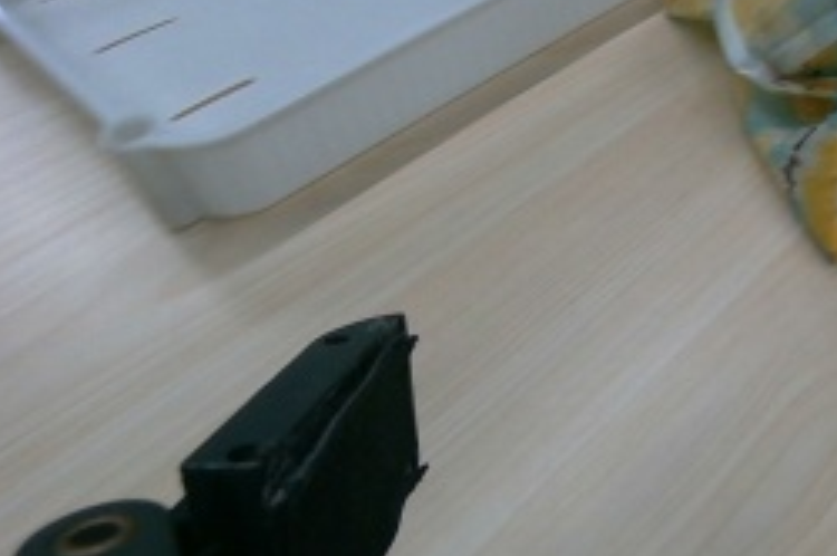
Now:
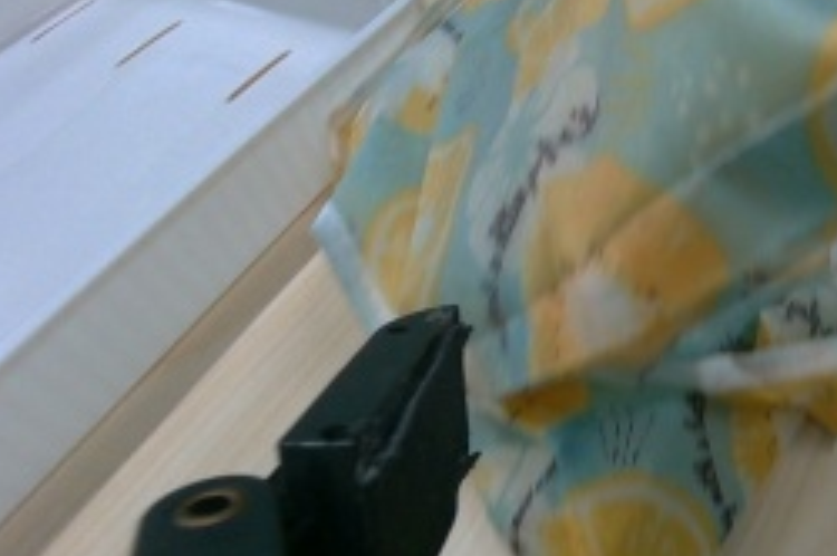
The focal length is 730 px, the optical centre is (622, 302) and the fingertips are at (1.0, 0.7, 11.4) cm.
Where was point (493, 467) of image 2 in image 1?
[772, 135]
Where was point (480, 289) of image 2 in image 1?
out of view
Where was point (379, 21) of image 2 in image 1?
out of view
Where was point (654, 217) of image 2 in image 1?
out of view
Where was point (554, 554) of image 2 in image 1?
[822, 159]
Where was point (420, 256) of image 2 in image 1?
out of view
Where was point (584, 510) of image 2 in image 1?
out of view
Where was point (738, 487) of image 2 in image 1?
out of view
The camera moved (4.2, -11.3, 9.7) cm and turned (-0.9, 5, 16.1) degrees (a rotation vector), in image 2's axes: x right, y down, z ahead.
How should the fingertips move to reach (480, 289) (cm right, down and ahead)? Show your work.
In image 1: out of view, so can't triangulate
Depth ≈ 13.4 cm
Right of the camera = (x - centre x) × depth / focal length = (480 - 622) × 13.4 / 730 = -2.6 cm
Down from the camera = (y - centre y) × depth / focal length = (289 - 302) × 13.4 / 730 = -0.2 cm
From the fingertips = (right, down, depth) - fingertips = (-2.6, -0.2, 13.4) - (1.0, 0.7, 11.4) = (-3.6, -0.9, 2.0) cm
Between the fingers? no
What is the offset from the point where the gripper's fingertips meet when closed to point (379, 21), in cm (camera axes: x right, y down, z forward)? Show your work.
In image 1: out of view, so can't triangulate
Depth ≈ 23.5 cm
Right of the camera = (x - centre x) × depth / focal length = (379 - 622) × 23.5 / 730 = -7.8 cm
Down from the camera = (y - centre y) × depth / focal length = (21 - 302) × 23.5 / 730 = -9.0 cm
From the fingertips = (right, down, depth) - fingertips = (-7.8, -9.0, 23.5) - (1.0, 0.7, 11.4) = (-8.8, -9.7, 12.1) cm
Between the fingers? no
